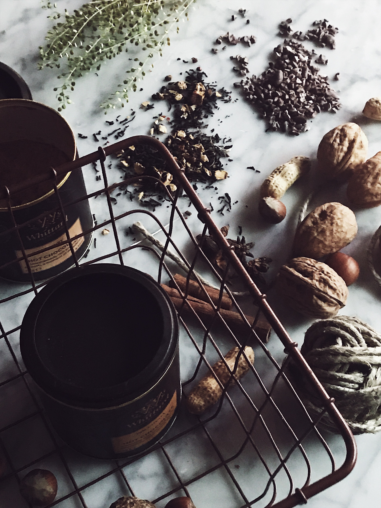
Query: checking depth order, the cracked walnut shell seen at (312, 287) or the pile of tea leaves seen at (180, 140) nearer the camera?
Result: The cracked walnut shell
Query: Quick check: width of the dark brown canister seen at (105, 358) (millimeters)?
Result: Around 75 millimetres
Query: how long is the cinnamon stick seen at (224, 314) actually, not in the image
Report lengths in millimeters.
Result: Around 71 millimetres
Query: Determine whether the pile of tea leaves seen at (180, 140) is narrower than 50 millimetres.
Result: No
